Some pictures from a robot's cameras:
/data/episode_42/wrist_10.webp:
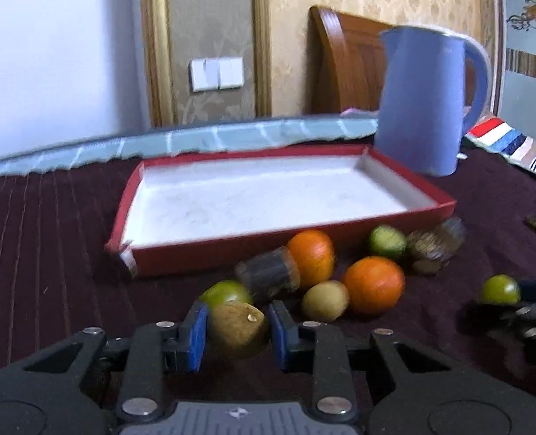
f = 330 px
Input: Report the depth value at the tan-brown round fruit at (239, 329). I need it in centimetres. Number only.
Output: 13.2
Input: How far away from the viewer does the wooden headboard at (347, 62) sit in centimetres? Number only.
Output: 112.1
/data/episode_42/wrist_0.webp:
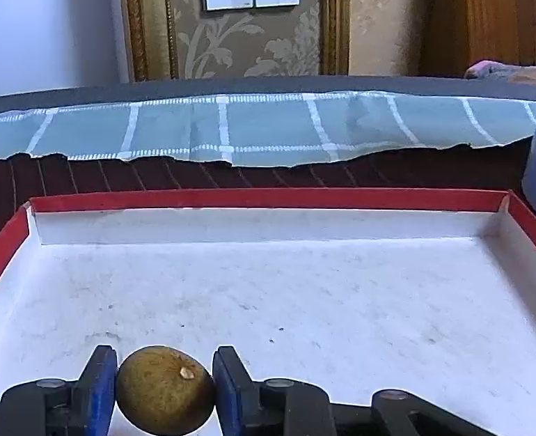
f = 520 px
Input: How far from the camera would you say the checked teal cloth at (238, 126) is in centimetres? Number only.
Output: 49.2
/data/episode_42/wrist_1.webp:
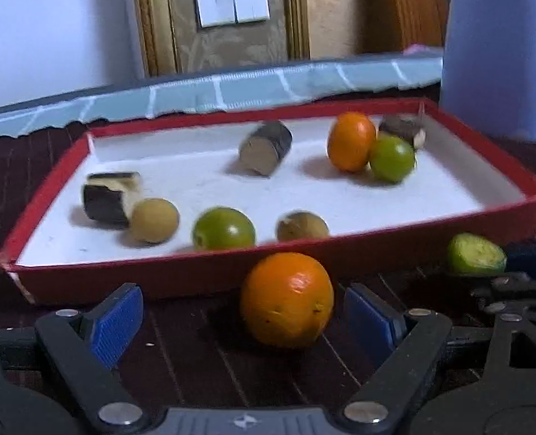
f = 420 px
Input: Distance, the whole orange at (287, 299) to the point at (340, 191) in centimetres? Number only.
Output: 14.9
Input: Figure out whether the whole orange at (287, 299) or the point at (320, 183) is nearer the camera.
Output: whole orange at (287, 299)
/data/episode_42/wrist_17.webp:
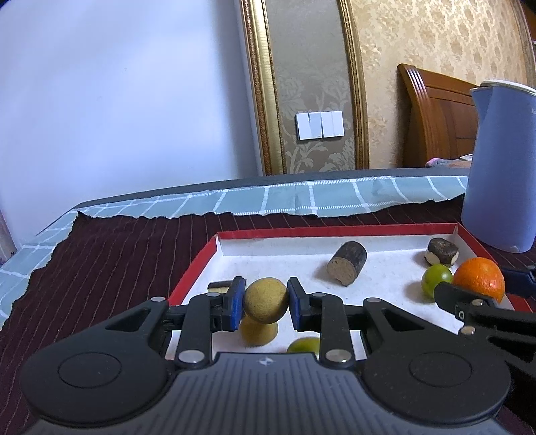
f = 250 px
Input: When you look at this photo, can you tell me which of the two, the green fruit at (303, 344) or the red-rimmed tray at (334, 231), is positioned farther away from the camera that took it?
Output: red-rimmed tray
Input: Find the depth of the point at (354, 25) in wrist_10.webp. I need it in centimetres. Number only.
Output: 113.8
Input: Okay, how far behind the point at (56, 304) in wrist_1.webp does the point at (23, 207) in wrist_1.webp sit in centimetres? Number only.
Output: 9.7
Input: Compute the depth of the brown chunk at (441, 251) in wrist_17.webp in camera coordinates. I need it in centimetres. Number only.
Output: 22.5
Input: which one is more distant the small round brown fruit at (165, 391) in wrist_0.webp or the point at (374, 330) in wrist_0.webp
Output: point at (374, 330) in wrist_0.webp
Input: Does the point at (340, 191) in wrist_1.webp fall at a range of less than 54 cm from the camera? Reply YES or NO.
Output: YES
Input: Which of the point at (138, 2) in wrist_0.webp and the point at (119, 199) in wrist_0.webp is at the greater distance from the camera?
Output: point at (138, 2) in wrist_0.webp
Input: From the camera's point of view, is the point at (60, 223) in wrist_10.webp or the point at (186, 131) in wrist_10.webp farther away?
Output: point at (186, 131) in wrist_10.webp
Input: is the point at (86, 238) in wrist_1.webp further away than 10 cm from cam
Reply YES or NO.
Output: YES
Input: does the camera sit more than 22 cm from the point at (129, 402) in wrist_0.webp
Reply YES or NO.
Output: NO
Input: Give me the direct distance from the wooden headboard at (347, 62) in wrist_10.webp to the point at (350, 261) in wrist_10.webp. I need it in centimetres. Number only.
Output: 106.5
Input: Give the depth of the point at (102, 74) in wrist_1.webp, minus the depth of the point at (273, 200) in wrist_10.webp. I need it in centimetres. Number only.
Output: 49.5
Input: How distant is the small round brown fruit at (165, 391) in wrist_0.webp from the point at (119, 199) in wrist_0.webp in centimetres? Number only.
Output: 19.3
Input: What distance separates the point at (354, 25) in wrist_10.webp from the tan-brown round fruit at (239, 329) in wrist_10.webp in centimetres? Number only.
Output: 134.0
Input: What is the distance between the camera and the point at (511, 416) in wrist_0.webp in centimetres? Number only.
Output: 21.3
